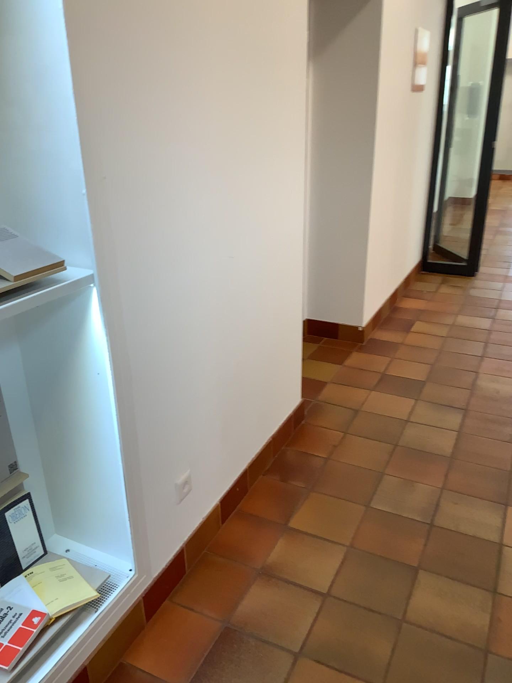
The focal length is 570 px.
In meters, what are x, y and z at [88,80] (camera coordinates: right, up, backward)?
(-0.37, 0.57, -1.26)

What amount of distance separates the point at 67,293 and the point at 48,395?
447mm

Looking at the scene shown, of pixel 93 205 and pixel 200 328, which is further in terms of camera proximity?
pixel 200 328

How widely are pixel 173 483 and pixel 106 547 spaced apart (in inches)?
11.4

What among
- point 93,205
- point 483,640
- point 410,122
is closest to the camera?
point 93,205

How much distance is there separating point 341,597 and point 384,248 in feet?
9.13

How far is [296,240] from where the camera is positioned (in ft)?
7.81

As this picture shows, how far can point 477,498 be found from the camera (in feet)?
7.70

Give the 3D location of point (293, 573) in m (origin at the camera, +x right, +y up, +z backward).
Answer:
(0.13, -0.84, -1.99)

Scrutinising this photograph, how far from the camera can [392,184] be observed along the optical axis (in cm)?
403

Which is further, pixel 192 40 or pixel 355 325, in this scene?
pixel 355 325

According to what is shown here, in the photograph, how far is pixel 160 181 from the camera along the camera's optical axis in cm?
156

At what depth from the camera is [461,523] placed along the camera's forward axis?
222 centimetres

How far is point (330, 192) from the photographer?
11.9ft

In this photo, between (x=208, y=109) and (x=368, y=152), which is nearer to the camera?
(x=208, y=109)

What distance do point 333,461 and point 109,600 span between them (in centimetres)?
126

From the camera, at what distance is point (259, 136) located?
207cm

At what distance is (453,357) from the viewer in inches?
143

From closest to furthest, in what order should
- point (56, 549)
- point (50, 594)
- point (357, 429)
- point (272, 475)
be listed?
point (50, 594), point (56, 549), point (272, 475), point (357, 429)

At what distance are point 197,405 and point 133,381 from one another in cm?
40

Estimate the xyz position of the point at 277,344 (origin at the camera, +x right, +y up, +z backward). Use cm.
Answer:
(10, -4, -250)

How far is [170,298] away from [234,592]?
1018mm

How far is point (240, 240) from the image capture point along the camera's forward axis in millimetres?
2045
